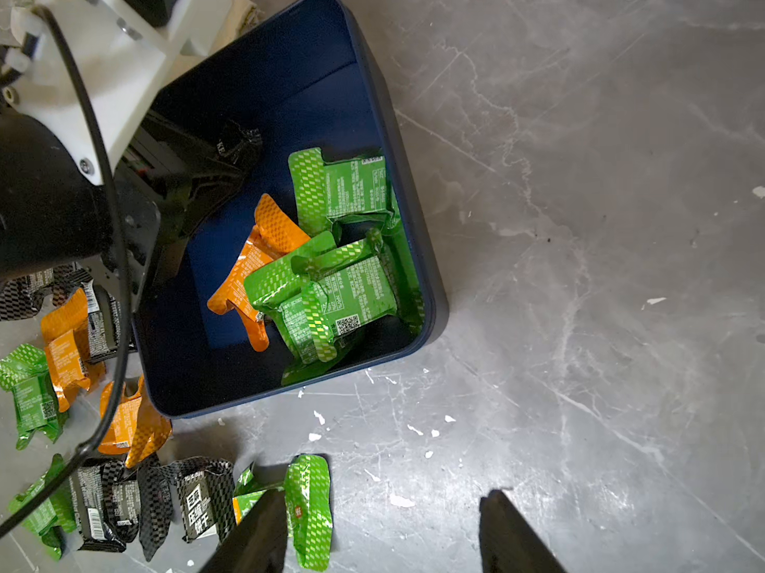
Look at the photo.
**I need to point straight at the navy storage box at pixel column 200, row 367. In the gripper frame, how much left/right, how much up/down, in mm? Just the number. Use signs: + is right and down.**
-130, 66

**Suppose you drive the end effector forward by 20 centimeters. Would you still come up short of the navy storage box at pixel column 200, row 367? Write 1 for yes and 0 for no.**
0

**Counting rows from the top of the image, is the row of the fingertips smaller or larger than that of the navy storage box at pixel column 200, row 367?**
larger

